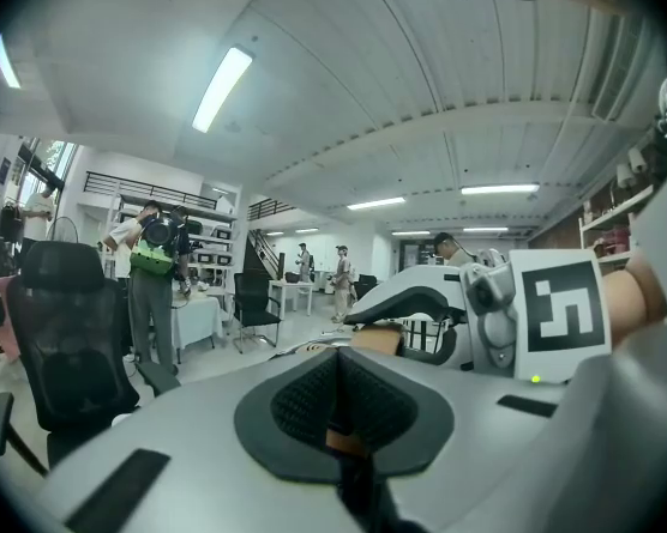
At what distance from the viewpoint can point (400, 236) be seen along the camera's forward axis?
205.53 inches

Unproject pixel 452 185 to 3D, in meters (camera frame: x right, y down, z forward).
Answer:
(2.190, -1.498, 2.780)

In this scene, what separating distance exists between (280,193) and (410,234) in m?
3.71

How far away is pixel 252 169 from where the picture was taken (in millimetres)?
2908

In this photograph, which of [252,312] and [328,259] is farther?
[328,259]

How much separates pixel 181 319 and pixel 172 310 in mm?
134

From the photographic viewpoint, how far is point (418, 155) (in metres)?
2.17

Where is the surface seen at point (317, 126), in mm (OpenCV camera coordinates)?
(-204, -1697, 1851)

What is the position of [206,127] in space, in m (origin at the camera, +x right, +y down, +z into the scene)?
(-1.303, -1.411, 1.343)

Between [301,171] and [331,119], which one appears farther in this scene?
[301,171]

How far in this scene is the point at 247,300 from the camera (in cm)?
217.6

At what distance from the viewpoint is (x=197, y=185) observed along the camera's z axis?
5.96 m

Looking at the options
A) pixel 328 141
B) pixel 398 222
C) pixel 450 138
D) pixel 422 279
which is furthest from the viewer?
pixel 398 222

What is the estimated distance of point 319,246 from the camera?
17.248 feet

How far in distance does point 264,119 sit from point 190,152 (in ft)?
5.19

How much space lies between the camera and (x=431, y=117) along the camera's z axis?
1.43m

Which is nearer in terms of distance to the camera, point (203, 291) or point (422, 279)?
point (422, 279)

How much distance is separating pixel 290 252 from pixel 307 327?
3106 millimetres

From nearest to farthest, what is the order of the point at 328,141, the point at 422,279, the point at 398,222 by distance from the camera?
the point at 422,279, the point at 328,141, the point at 398,222

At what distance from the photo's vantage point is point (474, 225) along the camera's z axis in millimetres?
4134

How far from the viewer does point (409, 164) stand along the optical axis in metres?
2.45

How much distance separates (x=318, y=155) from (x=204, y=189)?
6.94 metres

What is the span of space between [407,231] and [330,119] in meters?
3.94
